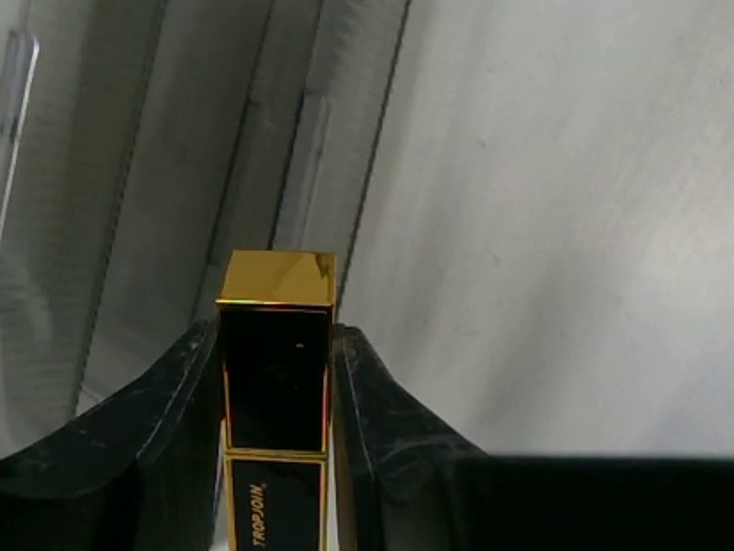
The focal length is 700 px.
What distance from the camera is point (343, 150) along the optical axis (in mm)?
234

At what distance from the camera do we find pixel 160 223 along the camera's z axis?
0.983ft

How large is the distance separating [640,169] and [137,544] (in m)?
0.233

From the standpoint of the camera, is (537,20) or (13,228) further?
(537,20)

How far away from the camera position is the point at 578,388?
0.272 m

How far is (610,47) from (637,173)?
48 mm

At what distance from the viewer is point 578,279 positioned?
0.271 metres

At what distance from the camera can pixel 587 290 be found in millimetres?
269

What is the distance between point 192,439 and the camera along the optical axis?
101mm

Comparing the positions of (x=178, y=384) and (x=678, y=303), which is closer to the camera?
(x=178, y=384)

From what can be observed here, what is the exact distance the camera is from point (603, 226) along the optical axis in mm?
266

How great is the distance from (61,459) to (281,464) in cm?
8.0

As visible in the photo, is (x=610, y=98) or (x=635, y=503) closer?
(x=635, y=503)

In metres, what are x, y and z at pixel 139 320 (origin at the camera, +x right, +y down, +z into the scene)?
(-0.103, 0.020, 0.308)

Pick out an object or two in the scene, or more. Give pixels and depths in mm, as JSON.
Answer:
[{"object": "black-gold lipstick tube", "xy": [278, 377], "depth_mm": 139}]

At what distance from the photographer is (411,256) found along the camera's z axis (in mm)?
306

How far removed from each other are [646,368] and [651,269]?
3.6 cm

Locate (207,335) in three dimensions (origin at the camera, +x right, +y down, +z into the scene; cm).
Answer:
(-3.0, 1.1, 13.1)
